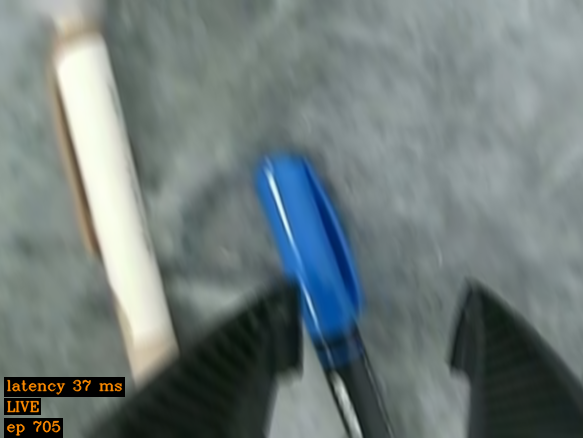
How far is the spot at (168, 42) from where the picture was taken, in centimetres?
About 13.8 cm
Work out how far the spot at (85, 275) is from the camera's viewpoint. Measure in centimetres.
About 14.8 cm
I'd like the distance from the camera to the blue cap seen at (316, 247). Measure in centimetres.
About 13.2 cm
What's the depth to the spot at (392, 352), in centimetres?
About 14.4 cm
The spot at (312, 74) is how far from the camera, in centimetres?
About 13.4 cm
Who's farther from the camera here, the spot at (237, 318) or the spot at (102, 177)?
The spot at (102, 177)
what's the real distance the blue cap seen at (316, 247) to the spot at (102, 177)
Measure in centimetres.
About 4.8 cm
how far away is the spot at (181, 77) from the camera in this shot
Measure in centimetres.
About 13.8 cm
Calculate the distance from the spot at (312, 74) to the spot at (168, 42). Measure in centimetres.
About 3.3 cm
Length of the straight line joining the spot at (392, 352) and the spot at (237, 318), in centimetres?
About 4.7 cm
